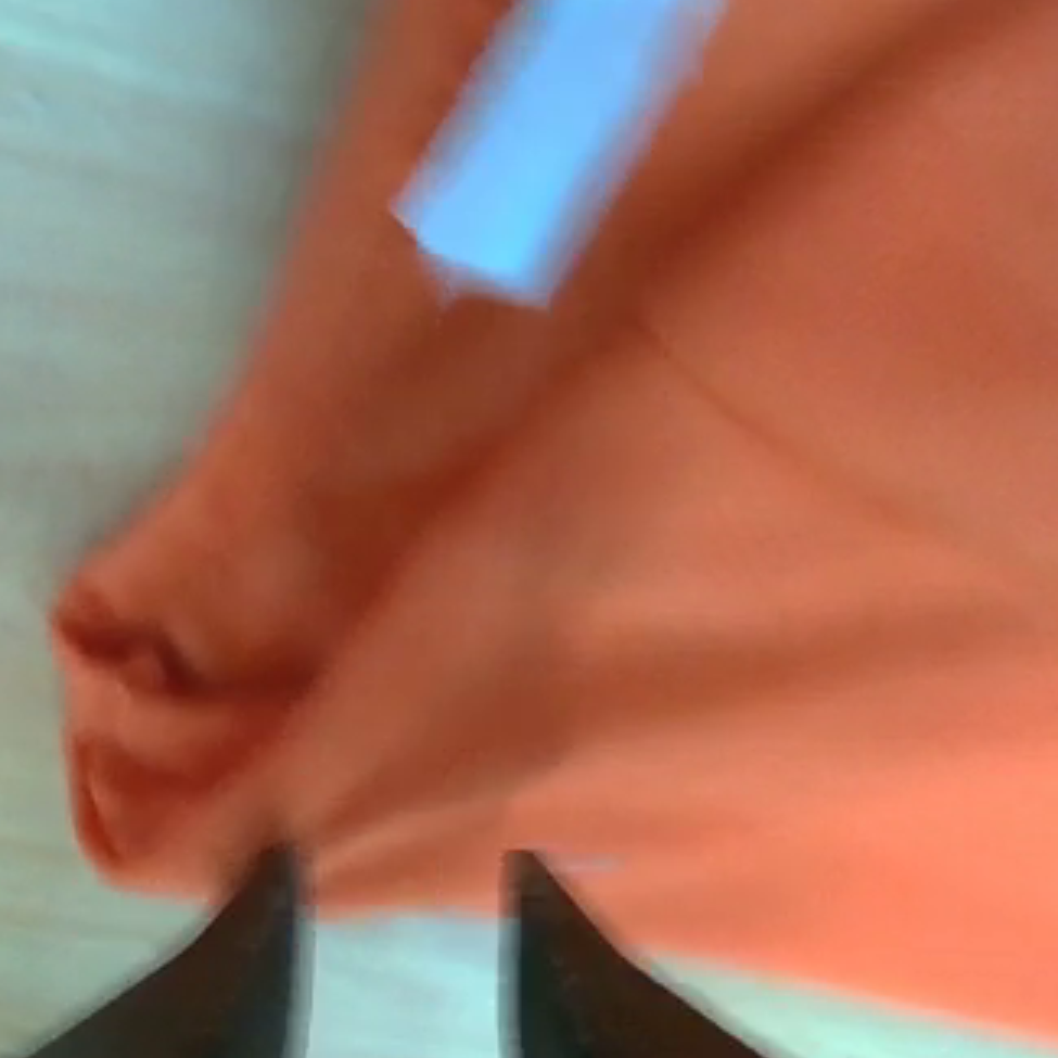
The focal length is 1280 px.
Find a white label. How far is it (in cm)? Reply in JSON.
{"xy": [597, 47], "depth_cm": 9.4}
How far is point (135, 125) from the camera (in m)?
0.11
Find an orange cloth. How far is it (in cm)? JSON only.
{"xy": [916, 574], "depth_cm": 13.7}
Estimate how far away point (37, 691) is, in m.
0.17
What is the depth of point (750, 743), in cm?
15.9
